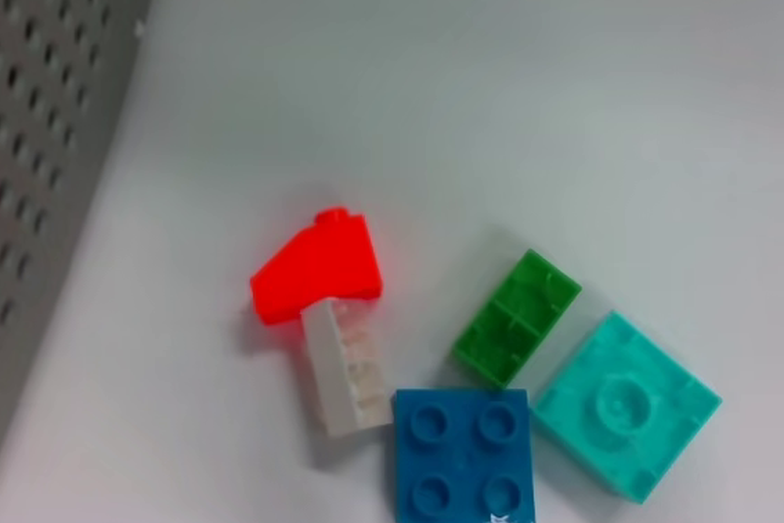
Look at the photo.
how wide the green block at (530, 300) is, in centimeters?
1.5 centimeters
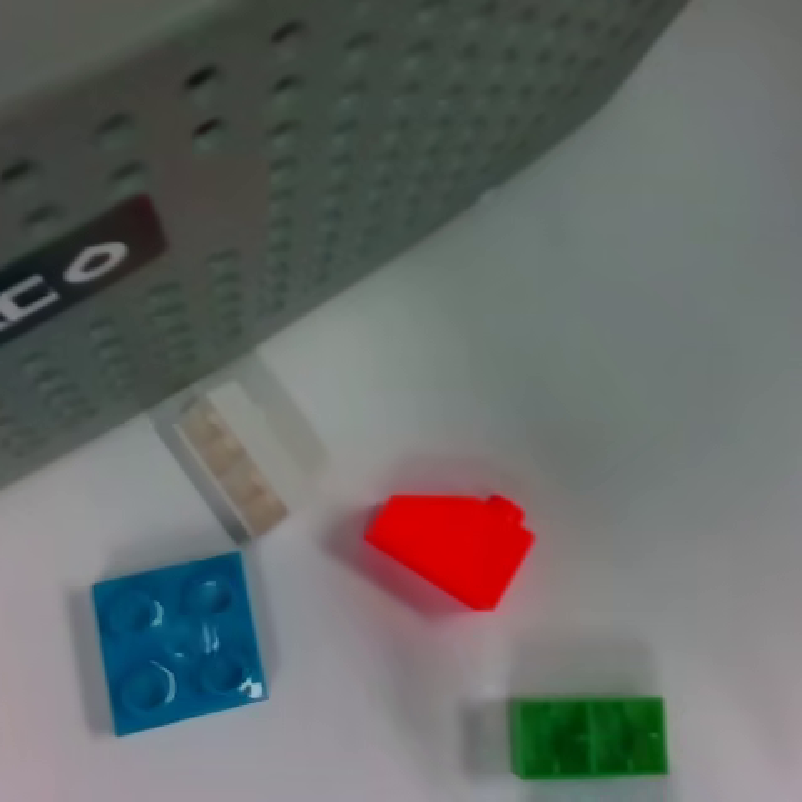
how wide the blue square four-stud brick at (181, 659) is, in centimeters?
3.0 centimeters
